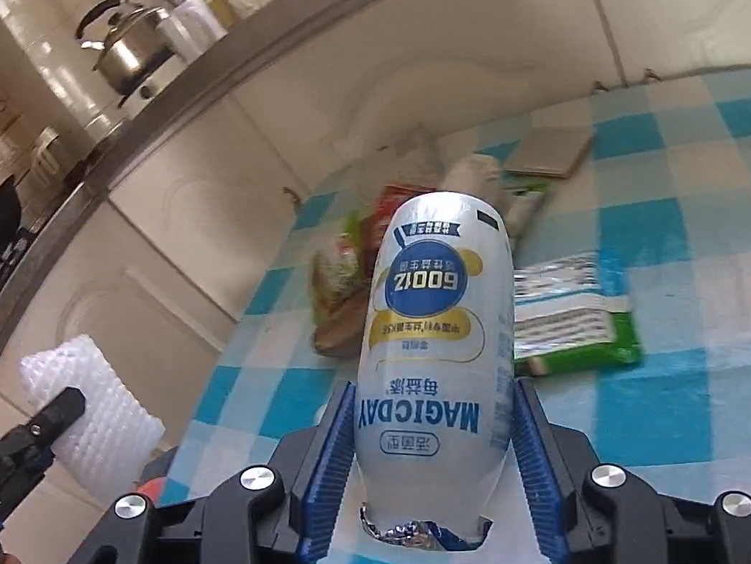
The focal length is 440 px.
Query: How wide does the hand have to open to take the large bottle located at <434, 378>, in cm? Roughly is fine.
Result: Around 4 cm.
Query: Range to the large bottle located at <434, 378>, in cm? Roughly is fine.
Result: Around 10 cm.
